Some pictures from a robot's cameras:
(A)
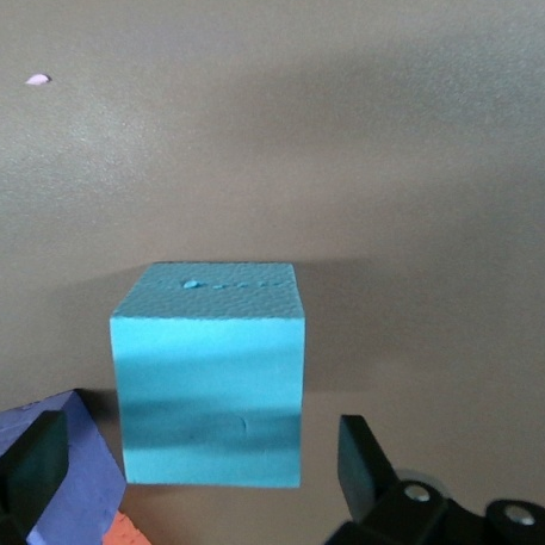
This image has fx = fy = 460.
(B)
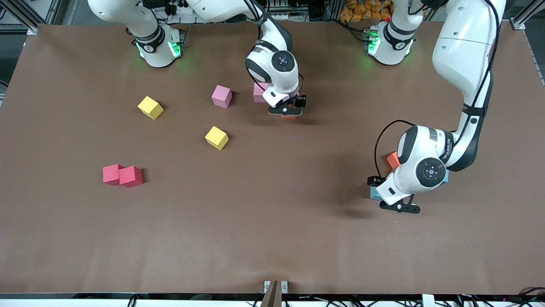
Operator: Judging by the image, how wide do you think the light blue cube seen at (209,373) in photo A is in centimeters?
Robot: 5.9
